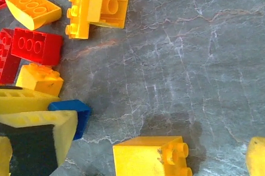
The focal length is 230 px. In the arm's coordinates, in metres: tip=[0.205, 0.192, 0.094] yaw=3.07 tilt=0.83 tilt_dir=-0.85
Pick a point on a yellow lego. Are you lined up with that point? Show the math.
Yellow lego: pixel (150, 167)
Spot straight below the gripper: (202, 122)
Offset right in the image ≈ -0.021 m
Offset up in the image ≈ -0.026 m
Image right, in the arm's axes = (cos(yaw), sin(yaw)) = (cos(3.07), sin(3.07)) = (-0.997, 0.072)
Image up, in the arm's axes = (-sin(yaw), cos(yaw)) = (-0.072, -0.997)
Move = offset right * image right + offset up * image up = -0.021 * (-0.997, 0.072) + (-0.026) * (-0.072, -0.997) = (0.023, 0.024) m
Goal = tip + move = (0.205, 0.192) + (0.023, 0.024) = (0.228, 0.216) m
Length of the move = sqrt(0.023^2 + 0.024^2) = 0.033 m
Lined up (within 0.02 m)? 0.033 >= 0.02, so no
